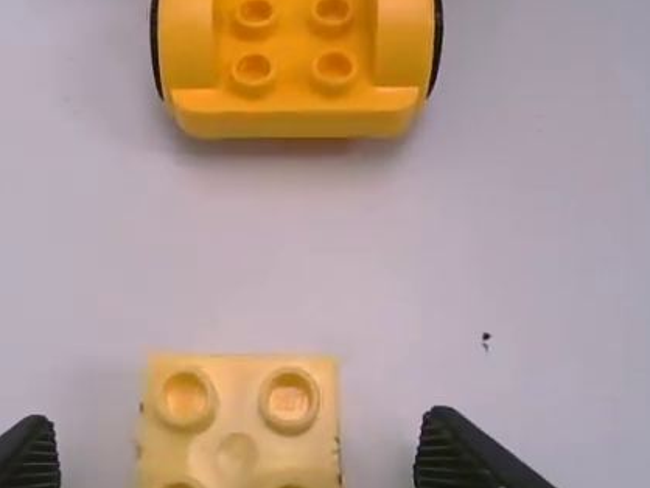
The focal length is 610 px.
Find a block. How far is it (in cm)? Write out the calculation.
Pixel: (238, 467)
Endpoints: (137, 471), (341, 471)
Span in the image = 341 - 137 = 204 px
Actual span: about 3.1 cm
Distance = focal length * actual span / span in the image = 610 * 3.1 / 204 = 9.3 cm
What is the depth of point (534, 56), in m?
0.151
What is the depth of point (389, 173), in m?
0.138
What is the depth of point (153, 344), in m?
0.123
